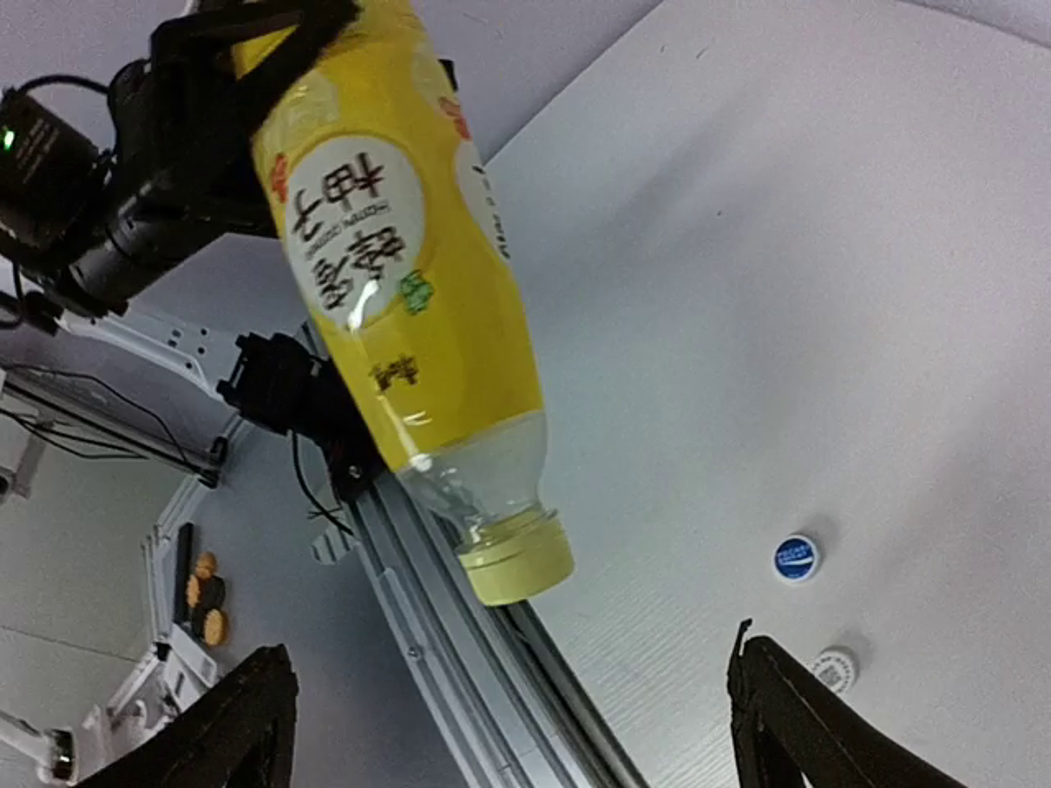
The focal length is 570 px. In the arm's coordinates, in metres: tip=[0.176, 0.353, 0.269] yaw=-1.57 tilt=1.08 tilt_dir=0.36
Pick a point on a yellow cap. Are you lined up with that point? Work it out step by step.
Yellow cap: pixel (523, 558)
Spot straight below the gripper: (763, 662)
Gap right in the image: about -0.019 m
Gap up in the image: about 0.033 m
Image right, in the arm's axes = (cos(yaw), sin(yaw)) = (cos(-1.57), sin(-1.57)) = (0.001, -1.000)
Image up, in the arm's axes = (-sin(yaw), cos(yaw)) = (1.000, 0.001)
Move = gap right * image right + gap up * image up = -0.019 * (0.001, -1.000) + 0.033 * (1.000, 0.001) = (0.033, 0.019) m
New position = tip + move = (0.176, 0.353) + (0.033, 0.019) = (0.209, 0.372) m
Distance to move = sqrt(0.033^2 + 0.019^2) = 0.038 m
Lined up (within 0.02 m)? 0.038 >= 0.02, so no
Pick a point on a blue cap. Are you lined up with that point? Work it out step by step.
Blue cap: pixel (797, 557)
Spot straight below the gripper: (763, 662)
Gap right in the image: about 0.031 m
Gap up in the image: about 0.059 m
Image right, in the arm's axes = (cos(yaw), sin(yaw)) = (cos(-1.57), sin(-1.57)) = (0.001, -1.000)
Image up, in the arm's axes = (-sin(yaw), cos(yaw)) = (1.000, 0.001)
Move = gap right * image right + gap up * image up = 0.031 * (0.001, -1.000) + 0.059 * (1.000, 0.001) = (0.059, -0.031) m
New position = tip + move = (0.176, 0.353) + (0.059, -0.031) = (0.235, 0.322) m
Distance to move = sqrt(0.059^2 + (-0.031)^2) = 0.067 m
Lined up (within 0.02 m)? 0.067 >= 0.02, so no
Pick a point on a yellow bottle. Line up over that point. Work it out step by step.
Yellow bottle: pixel (370, 171)
Spot straight below the gripper: (763, 662)
Gap right in the image: about -0.019 m
Gap up in the image: about 0.117 m
Image right, in the arm's axes = (cos(yaw), sin(yaw)) = (cos(-1.57), sin(-1.57)) = (0.001, -1.000)
Image up, in the arm's axes = (-sin(yaw), cos(yaw)) = (1.000, 0.001)
Move = gap right * image right + gap up * image up = -0.019 * (0.001, -1.000) + 0.117 * (1.000, 0.001) = (0.117, 0.019) m
New position = tip + move = (0.176, 0.353) + (0.117, 0.019) = (0.293, 0.372) m
Distance to move = sqrt(0.117^2 + 0.019^2) = 0.119 m
Lined up already (within 0.02 m)? 0.119 >= 0.02, so no
